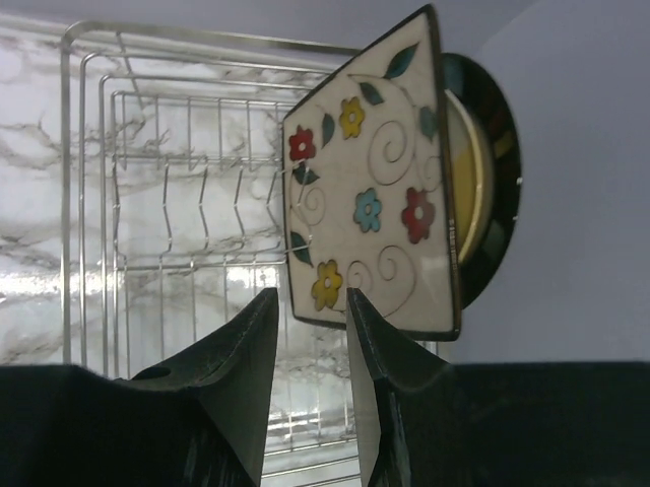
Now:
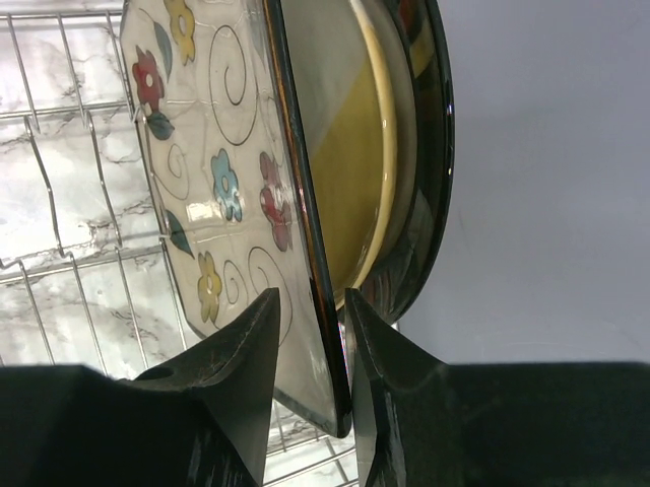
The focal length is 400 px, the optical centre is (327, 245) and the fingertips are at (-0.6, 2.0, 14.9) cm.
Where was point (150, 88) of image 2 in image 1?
[301, 151]
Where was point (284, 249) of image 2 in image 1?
[420, 243]
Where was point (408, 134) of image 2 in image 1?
[488, 193]
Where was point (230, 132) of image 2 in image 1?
[381, 177]
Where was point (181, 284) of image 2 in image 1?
[295, 288]
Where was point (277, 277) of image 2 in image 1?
[406, 263]
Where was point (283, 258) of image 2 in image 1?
[416, 249]
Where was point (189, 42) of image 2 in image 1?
[355, 127]
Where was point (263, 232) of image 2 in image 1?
[399, 236]
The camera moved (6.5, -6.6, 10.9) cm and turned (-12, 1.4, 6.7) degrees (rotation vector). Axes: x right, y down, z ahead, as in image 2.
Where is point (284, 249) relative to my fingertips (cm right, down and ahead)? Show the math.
Same point in image 1: (420, 243)
Lens distortion: small
Without the rotation = (420, 243) rotated by (12, -1.4, -6.7) degrees = (406, 148)
Disparity in x = 406 - 284 = 122 px
Pixels from centre = 406 - 327 = 79 px
Depth = (focal length × move right - pixels from centre × move ahead) / disparity = (400 × 6.5 - 79 × 10.9) / 122 = (2600 - 861.1) / 122 = 1738.9 / 122 = 14.3 cm
Right of the camera = (x - centre x) × depth / focal length = (284 - 327) × 14.3 / 400 = -1.5 cm
Down from the camera = (y - centre y) × depth / focal length = (249 - 245) × 14.3 / 400 = 0.1 cm
Offset = (right, down, depth) - fingertips = (-1.5, 0.1, 14.3) - (-0.6, 2.0, 14.9) = (-0.9, -1.9, -0.6) cm
If I closed now, would that point be between the fingertips? maybe
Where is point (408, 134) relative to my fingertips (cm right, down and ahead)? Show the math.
Same point in image 1: (488, 193)
Lens distortion: small
Without the rotation = (488, 193) rotated by (12, -1.4, -6.7) degrees = (473, 86)
Disparity in x = 473 - 408 = 65 px
Pixels from centre = 473 - 327 = 146 px
Depth = (focal length × move right - pixels from centre × move ahead) / disparity = (400 × 6.5 - 146 × 10.9) / 65 = (2600 - 1591.4) / 65 = 1008.6 / 65 = 15.5 cm
Right of the camera = (x - centre x) × depth / focal length = (408 - 327) × 15.5 / 400 = 3.1 cm
Down from the camera = (y - centre y) × depth / focal length = (134 - 245) × 15.5 / 400 = -4.3 cm
Offset = (right, down, depth) - fingertips = (3.1, -4.3, 15.5) - (-0.6, 2.0, 14.9) = (3.7, -6.3, 0.6) cm
If I closed now, would that point be between the fingertips? no
